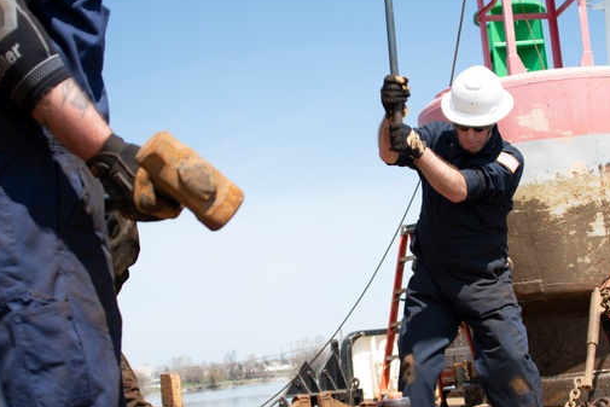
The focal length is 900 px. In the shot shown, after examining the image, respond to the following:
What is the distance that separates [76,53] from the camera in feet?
5.93

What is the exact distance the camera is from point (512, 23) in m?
8.98

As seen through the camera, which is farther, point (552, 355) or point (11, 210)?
point (552, 355)

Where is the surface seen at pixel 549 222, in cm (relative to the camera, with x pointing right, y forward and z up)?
(189, 684, -15)

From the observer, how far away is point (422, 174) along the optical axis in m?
3.91

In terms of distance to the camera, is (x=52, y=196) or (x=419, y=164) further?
(x=419, y=164)

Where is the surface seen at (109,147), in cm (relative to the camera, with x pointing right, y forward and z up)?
(-35, 165, 10)

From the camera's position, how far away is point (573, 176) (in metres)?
6.92

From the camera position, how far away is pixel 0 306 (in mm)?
1506

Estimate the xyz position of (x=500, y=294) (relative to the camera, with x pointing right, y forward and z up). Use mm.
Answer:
(854, 3873, -395)

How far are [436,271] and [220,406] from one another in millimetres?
14359

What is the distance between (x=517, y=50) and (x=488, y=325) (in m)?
6.46

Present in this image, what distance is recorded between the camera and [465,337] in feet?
31.9

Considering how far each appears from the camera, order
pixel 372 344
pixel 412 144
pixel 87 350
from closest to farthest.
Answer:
1. pixel 87 350
2. pixel 412 144
3. pixel 372 344

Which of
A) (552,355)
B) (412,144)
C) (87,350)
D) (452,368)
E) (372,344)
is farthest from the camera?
(372,344)

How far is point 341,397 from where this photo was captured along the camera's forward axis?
429 inches

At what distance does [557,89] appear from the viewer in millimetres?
7095

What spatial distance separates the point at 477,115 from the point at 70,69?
2.56 metres

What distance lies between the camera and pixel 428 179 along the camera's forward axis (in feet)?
12.5

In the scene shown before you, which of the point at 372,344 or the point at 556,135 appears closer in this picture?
the point at 556,135

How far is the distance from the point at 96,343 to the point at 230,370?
3727 centimetres

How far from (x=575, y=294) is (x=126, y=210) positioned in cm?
563

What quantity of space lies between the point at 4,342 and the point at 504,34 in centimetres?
874
